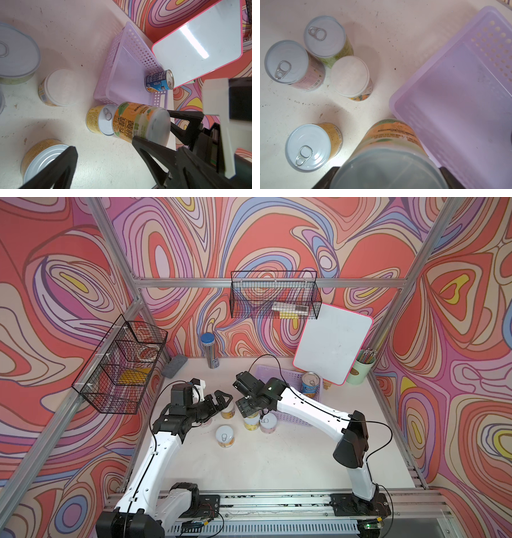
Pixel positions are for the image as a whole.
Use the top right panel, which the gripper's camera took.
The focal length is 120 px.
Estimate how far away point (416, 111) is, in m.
0.275
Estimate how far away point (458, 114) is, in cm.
28.1
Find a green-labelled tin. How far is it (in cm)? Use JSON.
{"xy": [325, 36], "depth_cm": 21.8}
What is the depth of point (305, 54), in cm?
21.3
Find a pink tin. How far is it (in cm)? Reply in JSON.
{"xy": [290, 64], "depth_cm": 21.0}
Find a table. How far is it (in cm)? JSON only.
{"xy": [373, 14], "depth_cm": 29.1}
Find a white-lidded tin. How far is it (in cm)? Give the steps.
Location: (349, 78)
Endpoints: (333, 85), (369, 73)
Size in pixels = √((369 - 333)² + (85 - 73)²) = 38 px
Physical size ≈ 6.3 cm
Distance = focal length × physical size / size in pixels = 120 × 6.3 / 38 = 19.9 cm
